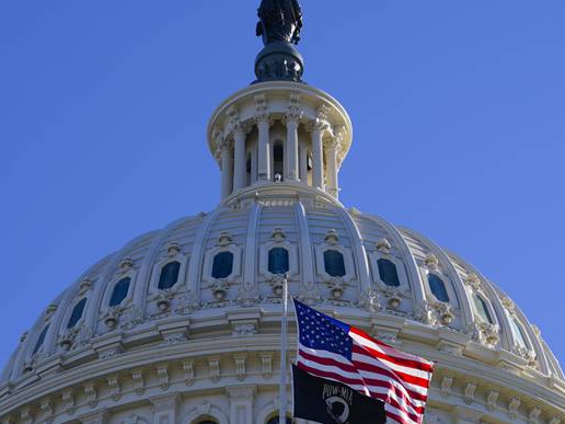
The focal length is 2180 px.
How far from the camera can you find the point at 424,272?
76.4 meters

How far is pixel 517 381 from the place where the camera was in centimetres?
7060

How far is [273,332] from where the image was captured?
2769 inches

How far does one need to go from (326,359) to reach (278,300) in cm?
2719

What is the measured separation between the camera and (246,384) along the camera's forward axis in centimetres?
6850

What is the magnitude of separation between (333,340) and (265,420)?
21811 mm

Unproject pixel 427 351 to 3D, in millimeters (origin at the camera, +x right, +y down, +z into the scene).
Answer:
(4724, 4528, 70993)

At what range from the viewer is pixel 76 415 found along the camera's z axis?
69944mm

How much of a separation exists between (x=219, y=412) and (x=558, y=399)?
11.6m

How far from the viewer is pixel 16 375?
77.0 m

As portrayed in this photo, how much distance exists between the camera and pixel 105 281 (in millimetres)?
77997

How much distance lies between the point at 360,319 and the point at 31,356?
1297cm

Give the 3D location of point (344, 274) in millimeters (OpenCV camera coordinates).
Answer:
(2114, 2132, 74534)

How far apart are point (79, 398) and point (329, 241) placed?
36.8ft

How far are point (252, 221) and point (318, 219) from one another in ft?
8.07

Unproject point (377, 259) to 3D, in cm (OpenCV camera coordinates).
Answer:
(330, 164, 7610)

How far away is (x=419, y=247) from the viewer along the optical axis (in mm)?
79098

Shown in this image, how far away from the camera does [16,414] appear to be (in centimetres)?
7170
